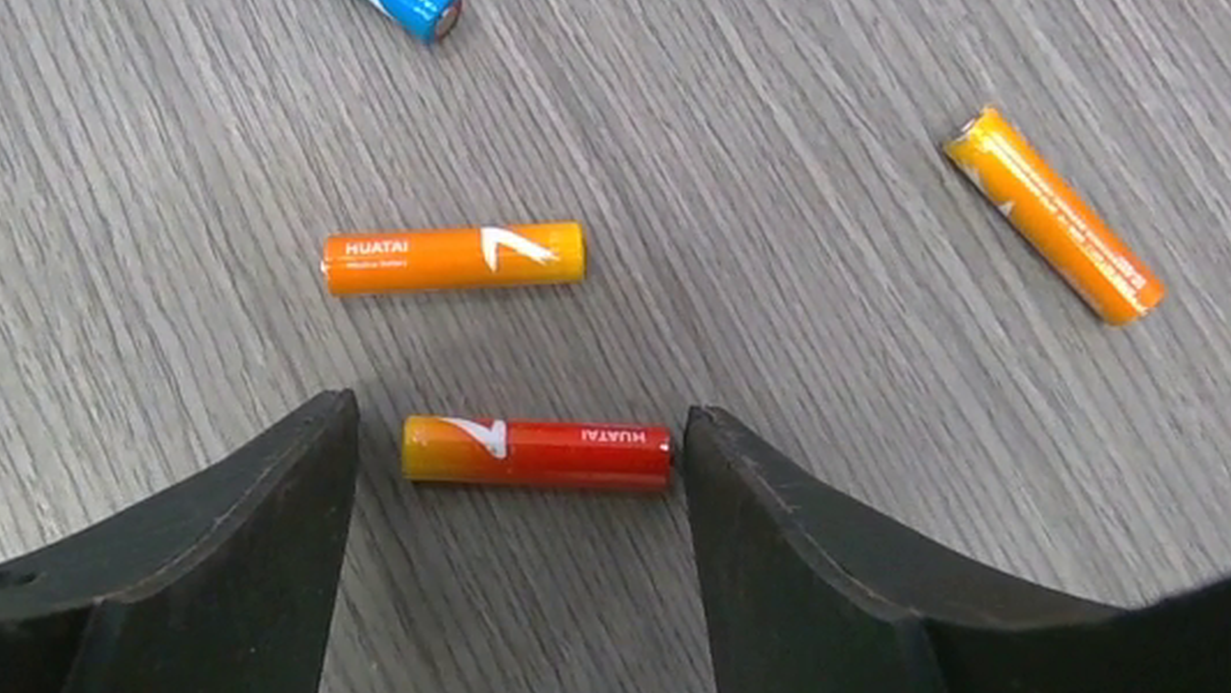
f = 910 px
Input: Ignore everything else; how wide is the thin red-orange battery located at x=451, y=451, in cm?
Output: The thin red-orange battery located at x=451, y=451: about 1.0 centimetres.
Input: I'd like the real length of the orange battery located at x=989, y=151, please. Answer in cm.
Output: Roughly 4.2 centimetres at its longest.
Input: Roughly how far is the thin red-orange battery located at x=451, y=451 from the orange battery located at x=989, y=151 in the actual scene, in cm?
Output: Roughly 10.3 centimetres.
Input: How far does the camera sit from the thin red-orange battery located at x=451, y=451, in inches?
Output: Looks like 5.7 inches.
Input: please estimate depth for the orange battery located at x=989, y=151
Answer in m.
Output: It's roughly 0.152 metres from the lens.
